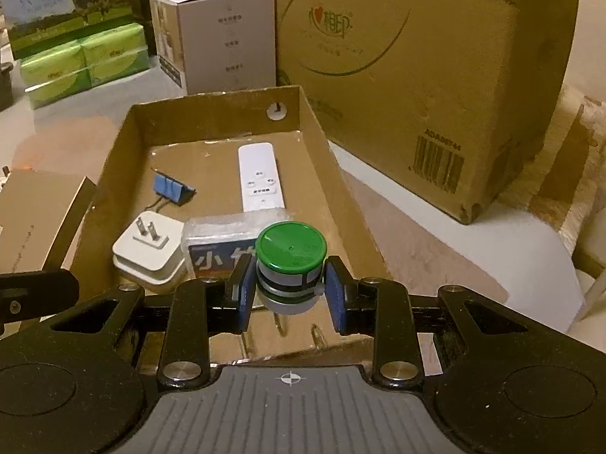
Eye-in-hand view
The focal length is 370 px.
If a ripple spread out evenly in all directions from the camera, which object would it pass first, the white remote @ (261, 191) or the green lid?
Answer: the green lid
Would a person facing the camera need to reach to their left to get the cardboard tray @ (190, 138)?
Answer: no
